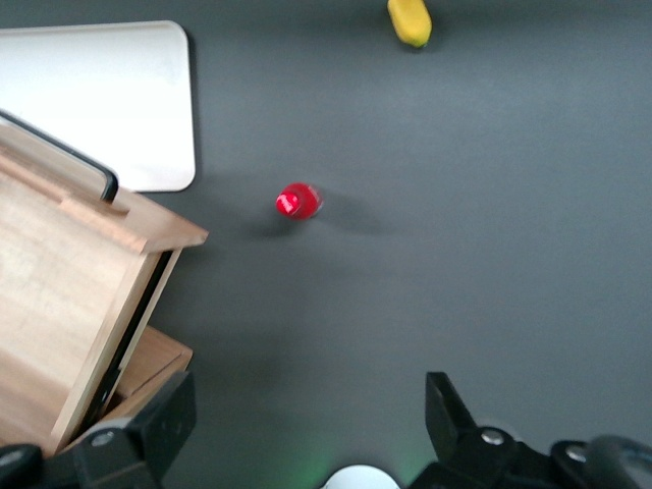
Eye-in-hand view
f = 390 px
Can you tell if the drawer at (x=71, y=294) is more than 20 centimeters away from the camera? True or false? True
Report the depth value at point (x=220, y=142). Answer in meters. 0.649 meters
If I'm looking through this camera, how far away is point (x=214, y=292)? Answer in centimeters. 68.7 centimeters
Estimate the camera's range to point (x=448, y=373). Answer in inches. 26.6 inches
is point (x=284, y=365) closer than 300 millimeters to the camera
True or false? False
